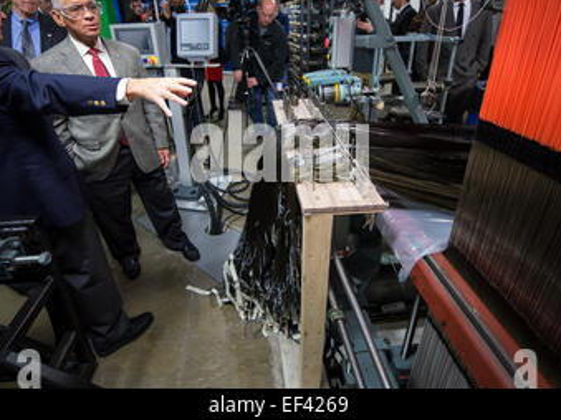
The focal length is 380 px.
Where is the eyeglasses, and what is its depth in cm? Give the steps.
Pixel: (81, 10)
Edges: (58, 12), (103, 7)
Size in the image = √((103 − 58)² + (12 − 7)²) = 45 px
True size ≈ 21.0 cm
Distance from the camera = focal length × true size ÷ size in the image = 380 × 21.0 ÷ 45 = 177.3 cm
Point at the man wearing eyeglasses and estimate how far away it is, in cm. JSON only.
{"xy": [115, 136], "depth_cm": 195.4}
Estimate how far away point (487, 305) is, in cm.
89.2
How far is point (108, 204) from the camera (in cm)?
213.4
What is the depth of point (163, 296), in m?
2.213
